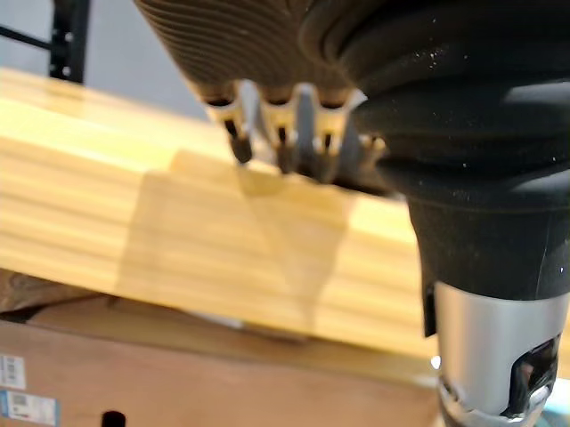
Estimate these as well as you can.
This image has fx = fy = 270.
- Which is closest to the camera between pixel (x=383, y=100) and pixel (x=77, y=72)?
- pixel (x=383, y=100)
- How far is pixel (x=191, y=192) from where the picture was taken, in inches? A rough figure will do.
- 5 in
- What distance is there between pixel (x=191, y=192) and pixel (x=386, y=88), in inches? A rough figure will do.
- 4 in
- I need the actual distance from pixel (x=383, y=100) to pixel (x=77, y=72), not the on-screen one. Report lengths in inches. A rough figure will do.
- 28 in
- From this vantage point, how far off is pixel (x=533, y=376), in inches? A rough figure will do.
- 3 in
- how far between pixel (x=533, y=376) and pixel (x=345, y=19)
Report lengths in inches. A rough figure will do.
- 4 in
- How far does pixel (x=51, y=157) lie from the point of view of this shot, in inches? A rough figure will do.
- 5 in
